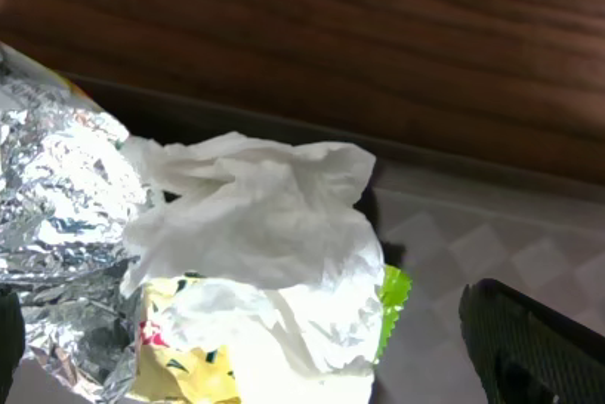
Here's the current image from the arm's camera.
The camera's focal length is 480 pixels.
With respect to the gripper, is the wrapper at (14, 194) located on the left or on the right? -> left
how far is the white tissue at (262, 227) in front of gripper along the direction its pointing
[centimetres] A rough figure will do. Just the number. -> 1
